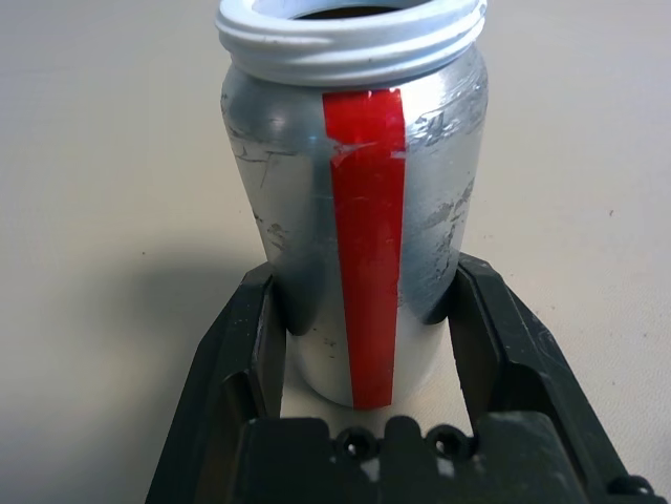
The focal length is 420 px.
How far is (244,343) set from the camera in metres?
0.08

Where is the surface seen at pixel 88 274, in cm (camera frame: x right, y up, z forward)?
(-10.5, -0.9, 17.4)

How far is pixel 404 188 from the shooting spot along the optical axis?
0.07 meters

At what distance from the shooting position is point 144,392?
0.14 m

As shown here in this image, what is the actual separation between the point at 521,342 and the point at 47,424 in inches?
5.77

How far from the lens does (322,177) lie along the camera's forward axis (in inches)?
2.80

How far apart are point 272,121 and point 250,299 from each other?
0.04 meters

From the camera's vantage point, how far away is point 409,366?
11.5 centimetres

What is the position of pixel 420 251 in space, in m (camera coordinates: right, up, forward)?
(0.018, 0.001, 0.086)

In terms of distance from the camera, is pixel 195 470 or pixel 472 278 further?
pixel 472 278

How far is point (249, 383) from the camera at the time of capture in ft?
0.26

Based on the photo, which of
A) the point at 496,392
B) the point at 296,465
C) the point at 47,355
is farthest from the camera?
the point at 47,355

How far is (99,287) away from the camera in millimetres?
170

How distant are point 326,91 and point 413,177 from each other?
0.068 ft

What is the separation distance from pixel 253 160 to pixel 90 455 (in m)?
0.11

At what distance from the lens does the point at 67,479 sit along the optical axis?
124 millimetres

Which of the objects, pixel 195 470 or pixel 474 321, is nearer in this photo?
pixel 195 470

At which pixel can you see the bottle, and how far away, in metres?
(356,210), 0.075 metres
